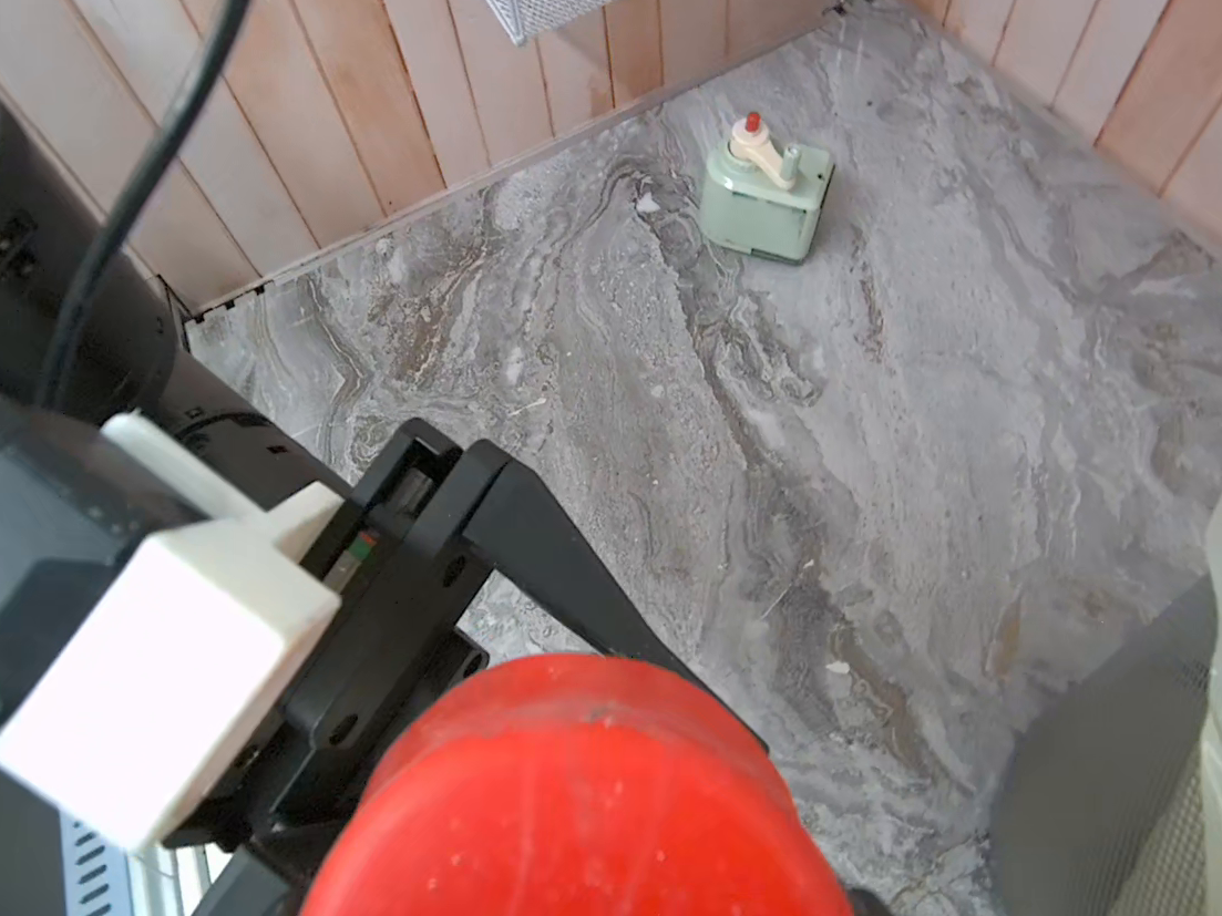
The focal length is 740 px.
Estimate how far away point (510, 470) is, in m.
0.150
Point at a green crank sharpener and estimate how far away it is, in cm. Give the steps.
Position in the image: (760, 198)
Edge pixels: (705, 170), (822, 203)
Size in the image = √((822 - 705)² + (203 - 170)²) = 122 px
True size ≈ 8.5 cm
Distance from the camera = focal length × true size / size in the image = 740 × 8.5 / 122 = 51.6 cm
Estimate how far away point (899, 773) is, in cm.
40.4
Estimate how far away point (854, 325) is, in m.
0.534
